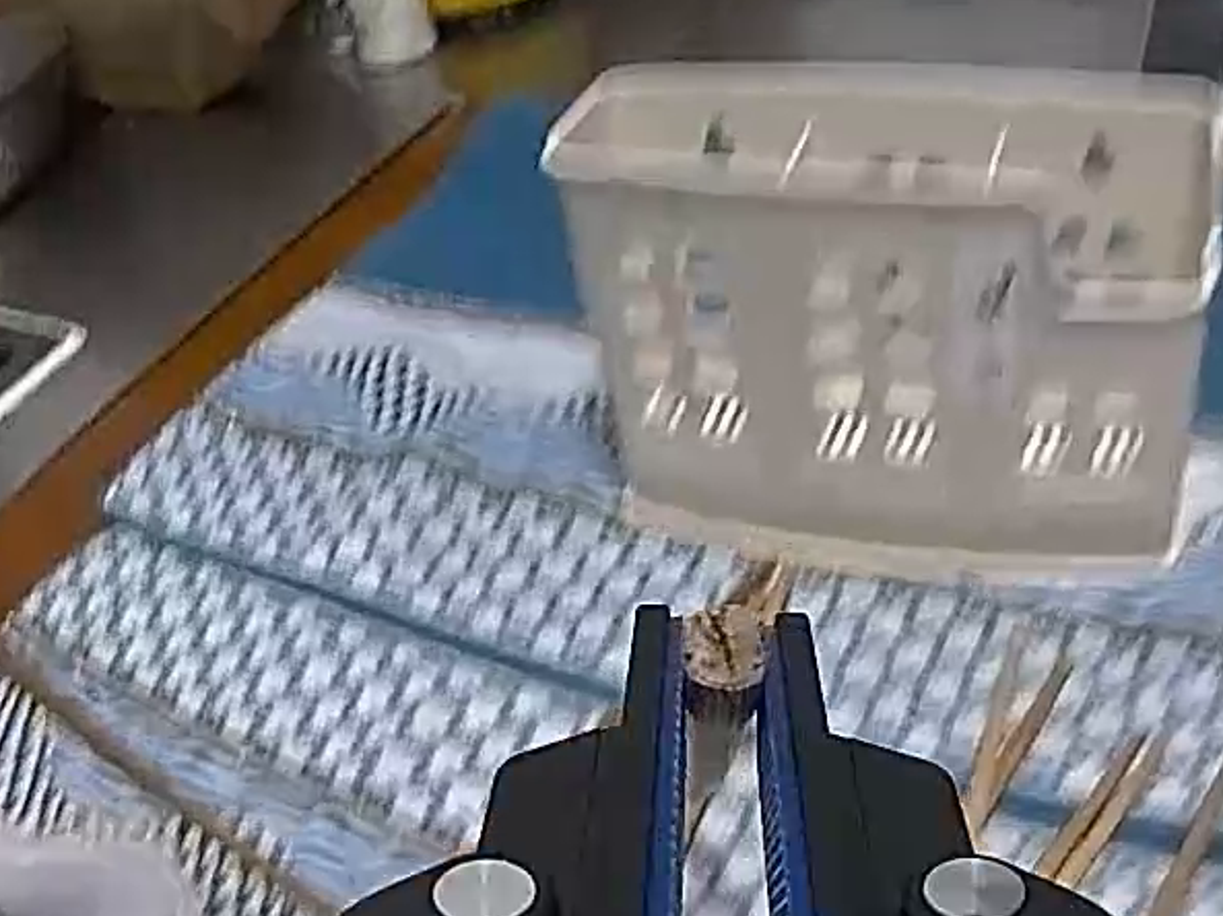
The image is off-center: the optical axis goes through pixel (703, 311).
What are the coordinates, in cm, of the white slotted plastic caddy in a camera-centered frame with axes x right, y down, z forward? (5.5, -0.6, 35.5)
